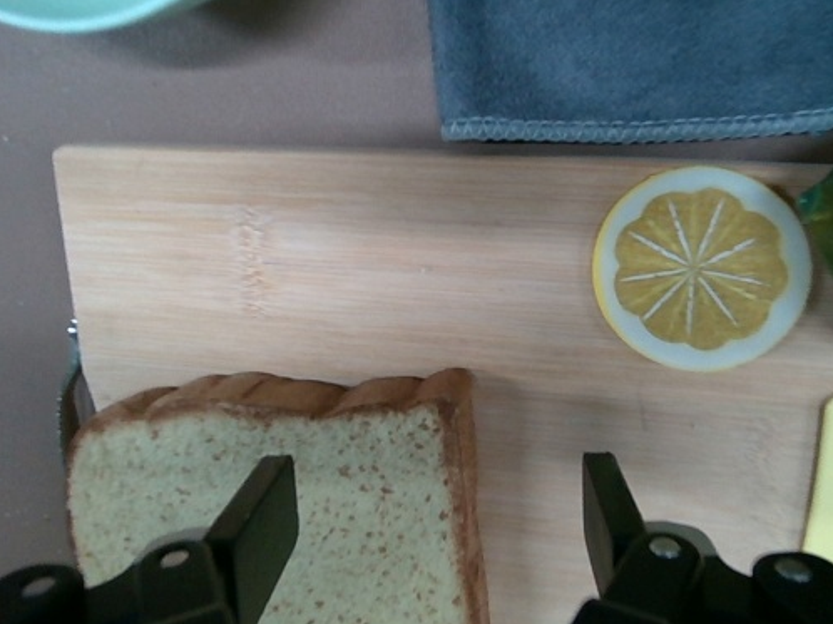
**If the lemon slice were picked up and set down at the cutting board at (342, 266), which way would it have moved across the image: left or right?**
left

**Which vertical direction in the image takes the gripper away from the lemon slice, down or up?**
down

